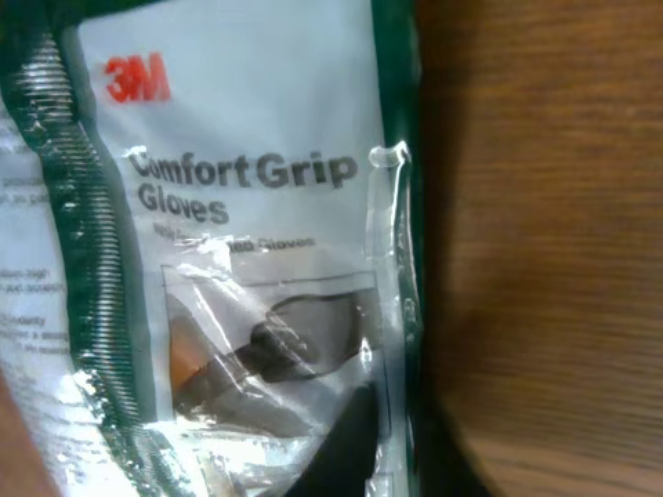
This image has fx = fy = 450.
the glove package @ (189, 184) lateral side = Left
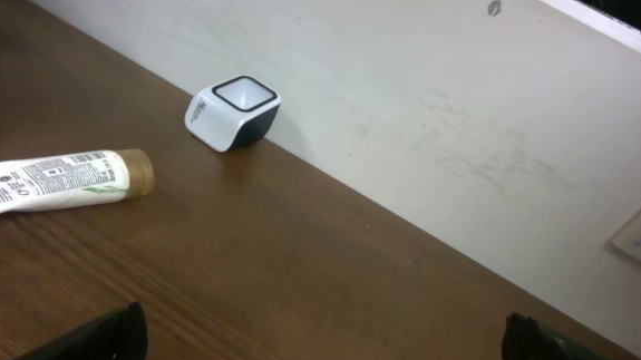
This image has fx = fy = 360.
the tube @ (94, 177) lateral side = Left
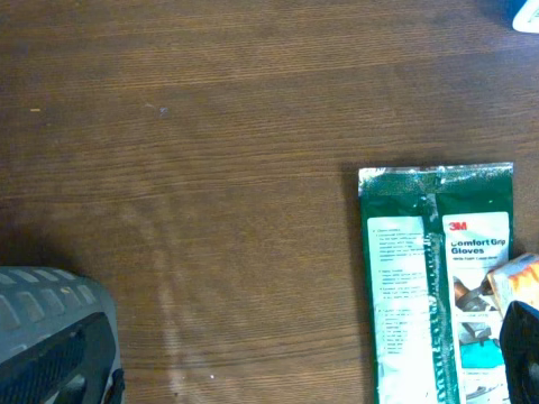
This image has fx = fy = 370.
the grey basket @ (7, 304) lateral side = Left
